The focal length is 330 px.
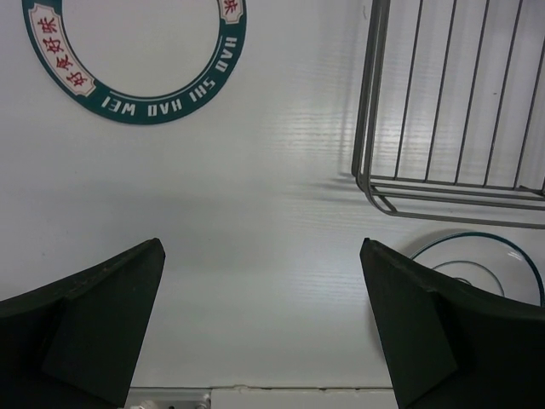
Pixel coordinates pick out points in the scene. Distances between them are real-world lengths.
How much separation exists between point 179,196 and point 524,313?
0.291 meters

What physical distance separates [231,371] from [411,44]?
374mm

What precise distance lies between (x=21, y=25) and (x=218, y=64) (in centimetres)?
16.7

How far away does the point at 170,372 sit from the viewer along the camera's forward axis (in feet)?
1.143

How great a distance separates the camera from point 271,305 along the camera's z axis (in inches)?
13.54

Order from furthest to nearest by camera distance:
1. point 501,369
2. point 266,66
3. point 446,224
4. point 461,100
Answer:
point 446,224 > point 461,100 > point 266,66 > point 501,369

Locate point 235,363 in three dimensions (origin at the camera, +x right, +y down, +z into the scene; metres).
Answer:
(-0.043, 0.168, 0.352)

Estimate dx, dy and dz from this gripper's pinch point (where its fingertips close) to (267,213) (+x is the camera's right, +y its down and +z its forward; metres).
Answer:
(-0.001, -0.010, 0.177)

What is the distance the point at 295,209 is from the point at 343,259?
7.3cm

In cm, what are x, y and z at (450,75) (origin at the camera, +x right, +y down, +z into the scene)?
(16.7, -12.4, 31.7)

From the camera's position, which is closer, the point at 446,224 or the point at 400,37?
the point at 400,37

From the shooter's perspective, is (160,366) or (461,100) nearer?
(461,100)

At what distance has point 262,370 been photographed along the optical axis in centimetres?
35.6

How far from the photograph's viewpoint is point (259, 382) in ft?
1.176

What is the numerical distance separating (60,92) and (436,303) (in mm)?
336

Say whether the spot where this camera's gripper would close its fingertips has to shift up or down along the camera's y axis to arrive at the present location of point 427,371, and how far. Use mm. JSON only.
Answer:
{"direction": "down", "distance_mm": 25}

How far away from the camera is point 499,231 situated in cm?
34.9

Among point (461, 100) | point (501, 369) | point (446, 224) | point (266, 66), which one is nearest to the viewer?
point (501, 369)

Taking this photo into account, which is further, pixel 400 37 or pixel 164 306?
pixel 164 306

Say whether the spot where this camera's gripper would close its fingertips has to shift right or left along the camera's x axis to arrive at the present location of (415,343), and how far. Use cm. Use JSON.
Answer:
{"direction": "right", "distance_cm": 4.6}

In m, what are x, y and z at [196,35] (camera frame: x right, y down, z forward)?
(-0.070, -0.149, 0.292)

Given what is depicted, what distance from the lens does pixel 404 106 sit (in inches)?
12.54

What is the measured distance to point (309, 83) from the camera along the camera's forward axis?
1.009ft

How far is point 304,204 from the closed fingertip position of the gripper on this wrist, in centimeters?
18.3

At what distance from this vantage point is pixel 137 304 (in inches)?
4.73

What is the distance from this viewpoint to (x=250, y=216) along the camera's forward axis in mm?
326

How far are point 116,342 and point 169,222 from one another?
224 mm
